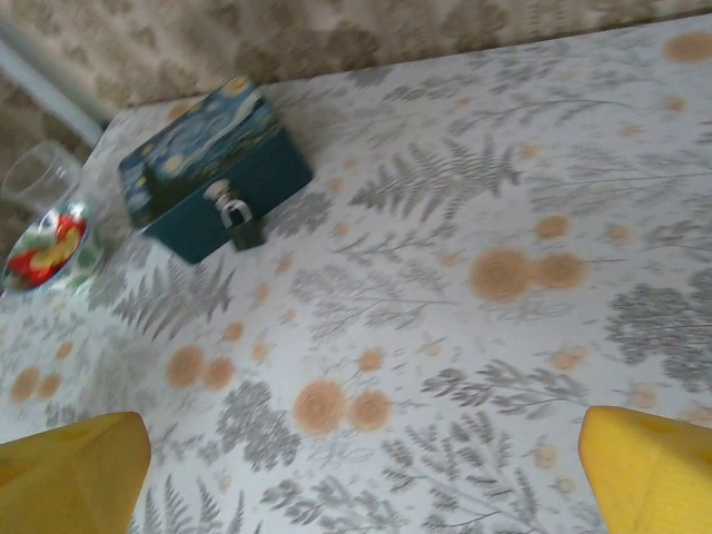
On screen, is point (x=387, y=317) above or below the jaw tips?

Above.

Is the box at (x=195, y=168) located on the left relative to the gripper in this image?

Yes.

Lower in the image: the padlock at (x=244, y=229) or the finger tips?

The finger tips.

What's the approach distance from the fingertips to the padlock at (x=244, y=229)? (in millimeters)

334 millimeters.

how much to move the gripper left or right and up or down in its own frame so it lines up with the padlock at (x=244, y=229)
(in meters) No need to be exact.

0.11 meters to the left / 0.08 meters down.

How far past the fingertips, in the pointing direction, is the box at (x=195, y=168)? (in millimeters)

349 millimeters.

